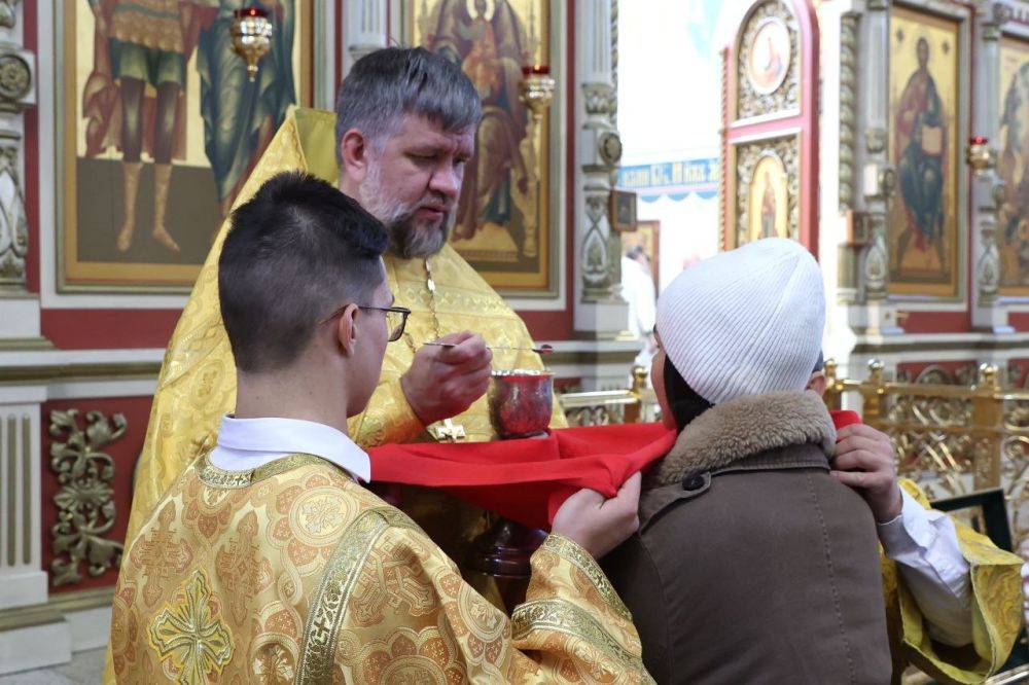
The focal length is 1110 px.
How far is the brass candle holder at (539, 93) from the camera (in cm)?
664.1
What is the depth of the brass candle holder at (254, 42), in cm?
518.8
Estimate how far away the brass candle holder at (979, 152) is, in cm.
998.4
